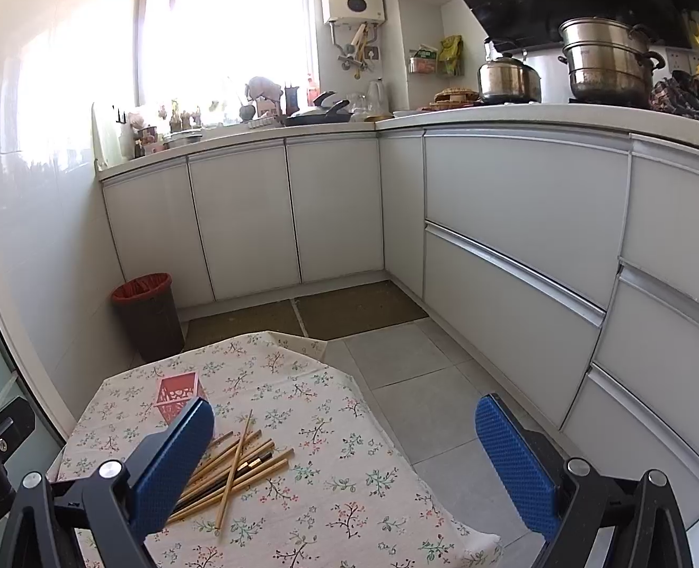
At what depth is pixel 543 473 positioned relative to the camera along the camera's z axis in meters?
0.063

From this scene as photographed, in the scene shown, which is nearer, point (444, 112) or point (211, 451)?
point (211, 451)

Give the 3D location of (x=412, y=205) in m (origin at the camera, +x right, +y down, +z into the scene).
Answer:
(0.234, -0.296, 1.183)

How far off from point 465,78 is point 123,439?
6.479ft

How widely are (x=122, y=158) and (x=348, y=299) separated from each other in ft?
4.350

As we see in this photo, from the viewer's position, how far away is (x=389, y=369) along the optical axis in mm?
1035

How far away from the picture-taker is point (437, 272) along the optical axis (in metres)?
1.113

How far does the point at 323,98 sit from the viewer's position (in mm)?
1404

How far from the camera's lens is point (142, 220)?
1.152 m

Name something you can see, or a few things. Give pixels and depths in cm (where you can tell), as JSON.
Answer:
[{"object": "holder", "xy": [176, 394]}, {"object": "small table", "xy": [351, 516], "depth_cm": 34.9}]

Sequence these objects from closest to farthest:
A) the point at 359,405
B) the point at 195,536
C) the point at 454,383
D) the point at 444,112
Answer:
the point at 195,536, the point at 359,405, the point at 444,112, the point at 454,383

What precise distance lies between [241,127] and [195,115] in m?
0.310

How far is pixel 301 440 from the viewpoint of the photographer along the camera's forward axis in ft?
1.572

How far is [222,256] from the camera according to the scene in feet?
4.363

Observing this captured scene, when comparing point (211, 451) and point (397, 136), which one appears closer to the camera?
point (211, 451)

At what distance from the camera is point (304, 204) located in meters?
1.358

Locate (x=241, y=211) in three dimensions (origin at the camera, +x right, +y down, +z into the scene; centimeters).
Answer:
(-44.3, -30.7, 128.4)

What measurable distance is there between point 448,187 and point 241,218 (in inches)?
32.60
